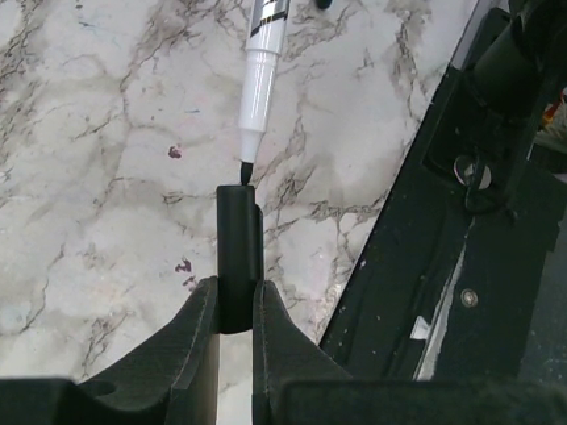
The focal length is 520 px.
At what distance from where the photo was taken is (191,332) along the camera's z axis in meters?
0.101

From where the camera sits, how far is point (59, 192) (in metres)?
0.306

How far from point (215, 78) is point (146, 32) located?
6.1 cm

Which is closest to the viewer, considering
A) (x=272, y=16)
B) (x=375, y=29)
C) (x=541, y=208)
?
(x=272, y=16)

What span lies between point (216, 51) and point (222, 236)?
27.1cm

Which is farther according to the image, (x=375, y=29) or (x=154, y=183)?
(x=375, y=29)

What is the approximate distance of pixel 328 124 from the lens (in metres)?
0.381

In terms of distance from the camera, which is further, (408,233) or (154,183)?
(408,233)

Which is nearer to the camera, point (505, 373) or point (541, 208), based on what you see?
point (505, 373)

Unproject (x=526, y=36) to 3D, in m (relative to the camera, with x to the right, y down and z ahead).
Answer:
(0.154, -0.111, 0.333)

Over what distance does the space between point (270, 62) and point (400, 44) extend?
332 mm

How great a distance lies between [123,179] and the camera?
321 millimetres

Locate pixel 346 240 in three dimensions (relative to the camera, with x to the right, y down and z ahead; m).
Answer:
(0.042, 0.018, 0.343)

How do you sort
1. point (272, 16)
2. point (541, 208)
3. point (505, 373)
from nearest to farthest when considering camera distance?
point (272, 16) < point (505, 373) < point (541, 208)

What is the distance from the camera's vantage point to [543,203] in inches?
15.64

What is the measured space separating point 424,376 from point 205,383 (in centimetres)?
25.8

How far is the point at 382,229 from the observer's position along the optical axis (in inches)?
13.97

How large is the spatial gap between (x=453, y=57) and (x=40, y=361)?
39.1 centimetres

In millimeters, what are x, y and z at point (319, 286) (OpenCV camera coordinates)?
(22, 46, 324)

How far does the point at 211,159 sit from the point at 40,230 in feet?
0.378

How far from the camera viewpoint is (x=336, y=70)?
40.6 cm

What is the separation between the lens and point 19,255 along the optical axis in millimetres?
284

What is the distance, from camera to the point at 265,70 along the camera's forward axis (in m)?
0.137
